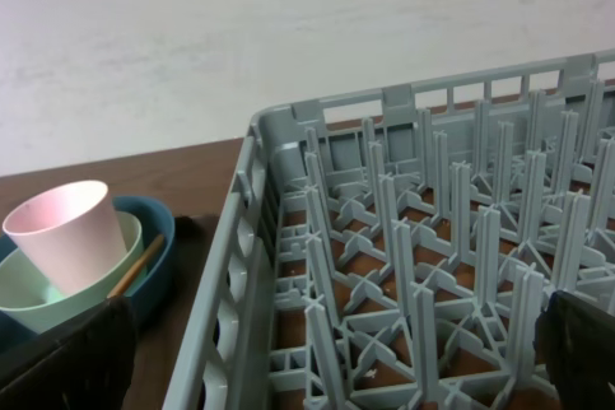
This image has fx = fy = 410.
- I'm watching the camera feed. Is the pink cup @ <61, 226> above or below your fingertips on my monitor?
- above
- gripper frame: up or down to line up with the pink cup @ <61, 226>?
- down
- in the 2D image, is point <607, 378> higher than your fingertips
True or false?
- false
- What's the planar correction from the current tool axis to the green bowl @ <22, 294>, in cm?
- left: 25.8 centimetres and down: 15.8 centimetres
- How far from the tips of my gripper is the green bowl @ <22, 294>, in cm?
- 36.0 centimetres
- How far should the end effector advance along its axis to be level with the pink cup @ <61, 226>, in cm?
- 18.9 centimetres
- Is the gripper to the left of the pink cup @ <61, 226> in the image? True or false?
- false
